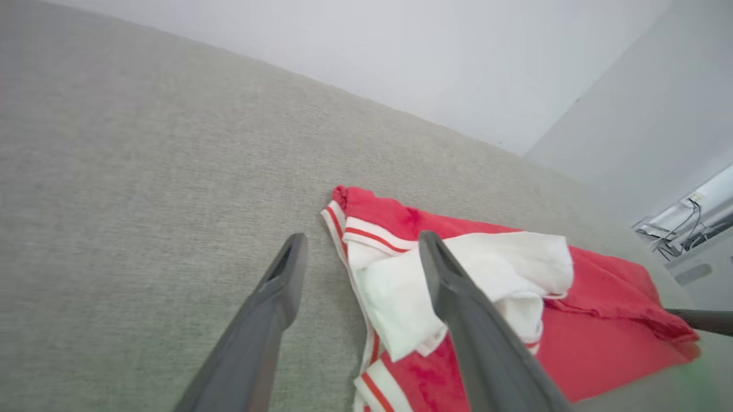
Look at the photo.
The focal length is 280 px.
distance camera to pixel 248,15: 45.6 cm
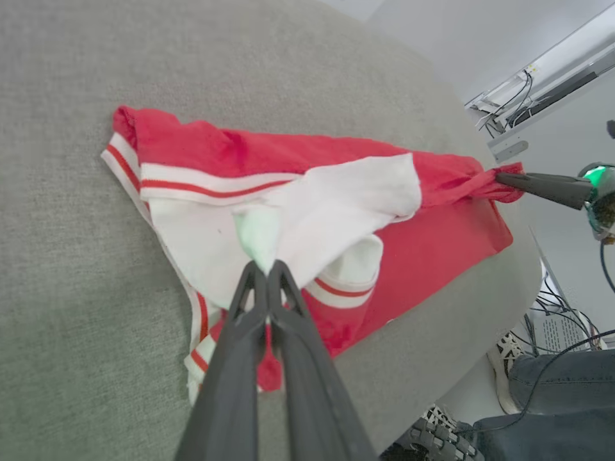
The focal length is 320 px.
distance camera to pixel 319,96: 30.7 cm
